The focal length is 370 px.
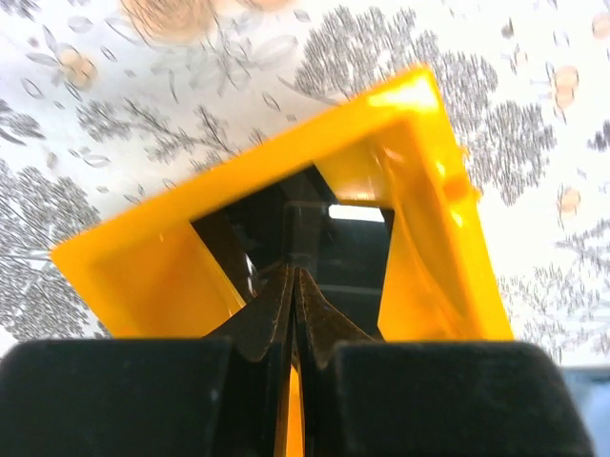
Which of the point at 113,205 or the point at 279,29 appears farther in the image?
the point at 113,205

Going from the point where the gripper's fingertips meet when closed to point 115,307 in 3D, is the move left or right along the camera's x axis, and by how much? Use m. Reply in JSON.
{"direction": "left", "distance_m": 0.055}

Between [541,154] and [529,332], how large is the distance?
0.350 ft

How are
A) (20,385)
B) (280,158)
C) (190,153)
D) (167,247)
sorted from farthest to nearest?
(190,153)
(167,247)
(280,158)
(20,385)

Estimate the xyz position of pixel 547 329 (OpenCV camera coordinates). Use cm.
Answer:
(14.8, 5.8, 21.9)

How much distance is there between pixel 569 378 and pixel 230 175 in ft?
0.814

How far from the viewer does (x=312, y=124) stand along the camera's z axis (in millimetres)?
97

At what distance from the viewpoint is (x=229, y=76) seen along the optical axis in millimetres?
164

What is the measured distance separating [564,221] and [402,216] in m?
0.089

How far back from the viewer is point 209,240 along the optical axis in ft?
0.615

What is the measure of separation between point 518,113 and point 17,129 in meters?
0.233

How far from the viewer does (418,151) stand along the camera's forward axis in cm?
10.1

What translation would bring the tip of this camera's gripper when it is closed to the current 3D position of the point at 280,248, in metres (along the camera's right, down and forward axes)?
(-0.007, -0.009, 0.041)

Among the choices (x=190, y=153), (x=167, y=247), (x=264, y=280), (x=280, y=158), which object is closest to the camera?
(x=280, y=158)

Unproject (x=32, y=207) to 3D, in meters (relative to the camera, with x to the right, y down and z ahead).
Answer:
(-0.132, -0.012, 0.183)

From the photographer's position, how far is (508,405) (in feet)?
0.101

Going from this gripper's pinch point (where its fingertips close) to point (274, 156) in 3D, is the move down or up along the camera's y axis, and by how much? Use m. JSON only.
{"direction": "up", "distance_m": 0.038}

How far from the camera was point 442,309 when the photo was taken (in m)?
0.201

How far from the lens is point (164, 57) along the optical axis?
6.33 inches

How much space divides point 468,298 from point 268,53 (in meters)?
0.127

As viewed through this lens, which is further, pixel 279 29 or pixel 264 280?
pixel 264 280

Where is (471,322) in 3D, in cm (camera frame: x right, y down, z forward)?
(6.0, 3.1, 12.8)

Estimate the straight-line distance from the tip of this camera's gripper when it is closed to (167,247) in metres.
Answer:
0.053

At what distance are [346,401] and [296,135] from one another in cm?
7.8

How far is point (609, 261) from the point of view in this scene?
203 mm

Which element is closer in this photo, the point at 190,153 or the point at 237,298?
the point at 190,153

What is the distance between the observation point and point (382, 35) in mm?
160
